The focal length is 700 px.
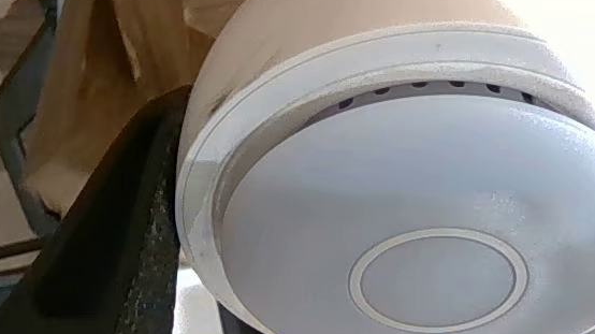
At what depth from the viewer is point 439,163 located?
96 mm

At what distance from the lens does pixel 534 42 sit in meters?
0.09

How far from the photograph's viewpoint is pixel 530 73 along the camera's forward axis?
0.09m

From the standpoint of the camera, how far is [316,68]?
3.73 inches

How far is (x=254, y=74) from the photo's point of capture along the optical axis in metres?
0.10

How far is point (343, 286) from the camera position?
0.12 m

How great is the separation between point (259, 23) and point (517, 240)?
52mm

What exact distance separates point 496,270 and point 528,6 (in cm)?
4.2

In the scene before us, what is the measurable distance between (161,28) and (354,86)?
0.378ft

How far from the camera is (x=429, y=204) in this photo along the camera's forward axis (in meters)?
0.10

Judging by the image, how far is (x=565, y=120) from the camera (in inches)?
3.58

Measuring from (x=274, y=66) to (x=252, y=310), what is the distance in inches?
1.81

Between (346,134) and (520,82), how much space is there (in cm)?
2.5

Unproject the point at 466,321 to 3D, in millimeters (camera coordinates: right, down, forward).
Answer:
(29, 27, 119)

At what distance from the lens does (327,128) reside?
0.10 meters

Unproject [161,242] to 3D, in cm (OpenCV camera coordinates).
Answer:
(-2.0, 1.1, 10.6)

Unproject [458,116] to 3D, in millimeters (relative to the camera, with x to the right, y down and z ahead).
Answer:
(21, -7, 91)

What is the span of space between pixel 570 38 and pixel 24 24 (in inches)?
30.64
